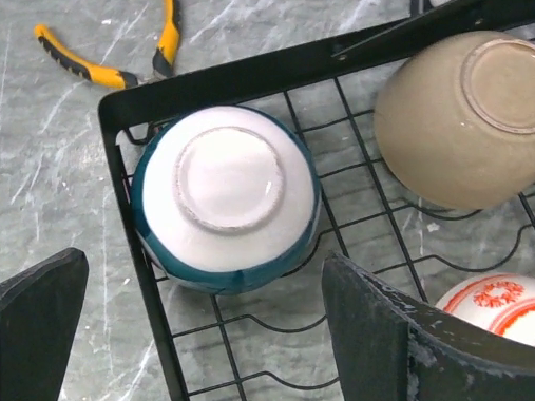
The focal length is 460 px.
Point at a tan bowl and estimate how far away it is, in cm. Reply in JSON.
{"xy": [473, 106], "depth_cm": 24.8}
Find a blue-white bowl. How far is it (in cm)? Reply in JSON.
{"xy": [224, 193], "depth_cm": 23.3}
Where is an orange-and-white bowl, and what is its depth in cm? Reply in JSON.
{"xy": [522, 307], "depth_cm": 24.3}
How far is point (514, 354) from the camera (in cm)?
7.0
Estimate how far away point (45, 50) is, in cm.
35.1
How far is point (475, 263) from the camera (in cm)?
31.3
